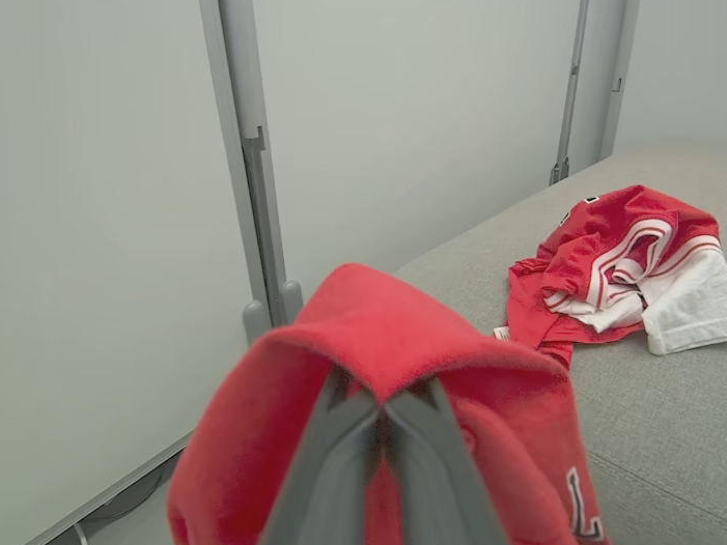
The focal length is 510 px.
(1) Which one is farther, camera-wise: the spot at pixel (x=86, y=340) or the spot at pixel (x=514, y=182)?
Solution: spot at pixel (x=514, y=182)
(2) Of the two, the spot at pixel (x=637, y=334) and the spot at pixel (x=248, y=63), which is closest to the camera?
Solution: spot at pixel (x=637, y=334)
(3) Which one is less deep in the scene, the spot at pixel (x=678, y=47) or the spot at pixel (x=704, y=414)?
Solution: spot at pixel (x=704, y=414)
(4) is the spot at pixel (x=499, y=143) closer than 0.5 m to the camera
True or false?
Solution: false
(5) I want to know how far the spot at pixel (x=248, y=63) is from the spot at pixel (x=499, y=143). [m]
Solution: 0.725
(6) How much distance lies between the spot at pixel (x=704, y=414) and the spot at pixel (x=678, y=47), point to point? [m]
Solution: 1.185
